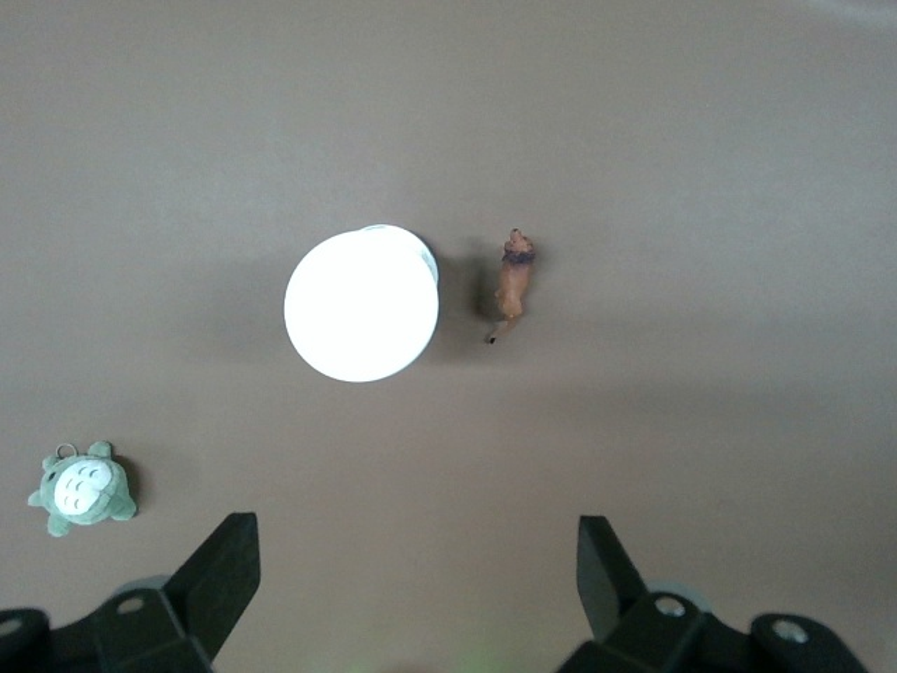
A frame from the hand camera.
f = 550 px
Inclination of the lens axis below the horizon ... 82°
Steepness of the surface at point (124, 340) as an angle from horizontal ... 0°
